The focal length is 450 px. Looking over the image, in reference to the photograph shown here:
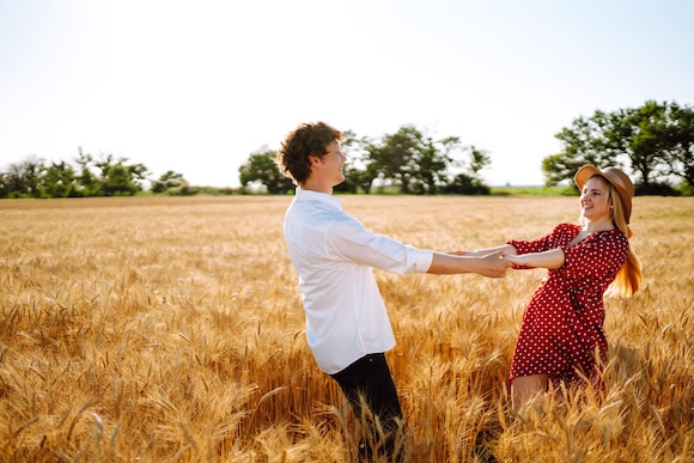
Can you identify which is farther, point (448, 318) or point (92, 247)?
point (92, 247)

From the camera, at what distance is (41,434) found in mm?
1669

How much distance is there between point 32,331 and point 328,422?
7.98 feet

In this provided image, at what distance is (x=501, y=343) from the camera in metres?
3.16

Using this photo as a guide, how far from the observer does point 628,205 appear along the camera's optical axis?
115 inches

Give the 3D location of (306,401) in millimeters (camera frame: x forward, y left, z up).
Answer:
(2630, 238, -1006)

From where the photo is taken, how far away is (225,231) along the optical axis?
1565 centimetres

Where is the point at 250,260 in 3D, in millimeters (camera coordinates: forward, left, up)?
(8114, 1755, -523)

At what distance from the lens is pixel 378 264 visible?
86.0 inches

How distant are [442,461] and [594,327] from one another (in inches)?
57.7

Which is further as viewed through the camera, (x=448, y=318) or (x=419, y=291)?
(x=419, y=291)

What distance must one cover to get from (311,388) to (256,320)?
0.75m

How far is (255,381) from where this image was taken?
262 centimetres

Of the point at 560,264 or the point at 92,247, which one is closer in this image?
the point at 560,264

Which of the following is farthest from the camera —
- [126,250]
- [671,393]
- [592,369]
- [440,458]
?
[126,250]

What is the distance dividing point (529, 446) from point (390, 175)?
69.5 m

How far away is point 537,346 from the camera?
2.75 m

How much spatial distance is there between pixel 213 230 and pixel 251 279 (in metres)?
10.4

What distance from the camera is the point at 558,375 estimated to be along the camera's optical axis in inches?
110

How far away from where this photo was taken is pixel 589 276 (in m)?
2.75

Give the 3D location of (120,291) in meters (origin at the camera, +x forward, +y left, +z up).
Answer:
(4.45, 2.27, -0.60)

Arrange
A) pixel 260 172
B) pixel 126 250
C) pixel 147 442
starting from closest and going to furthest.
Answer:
1. pixel 147 442
2. pixel 126 250
3. pixel 260 172

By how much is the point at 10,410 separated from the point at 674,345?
3.60m
